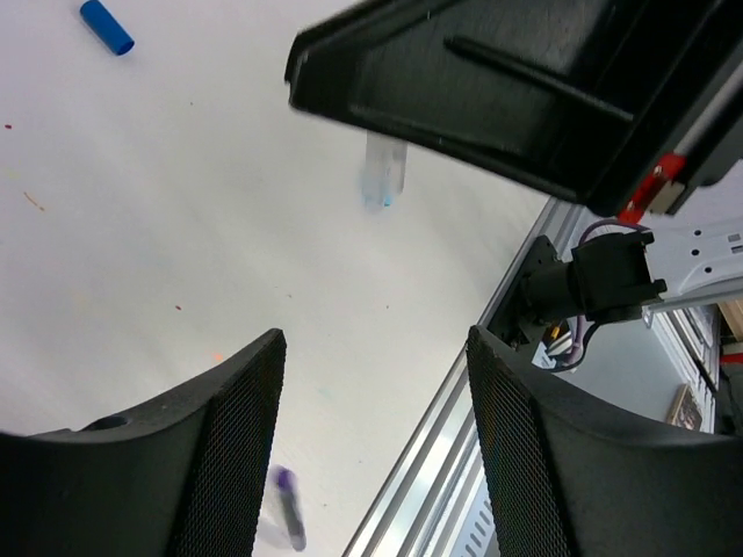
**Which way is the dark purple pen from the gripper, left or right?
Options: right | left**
left

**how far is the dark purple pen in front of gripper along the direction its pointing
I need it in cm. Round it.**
1 cm

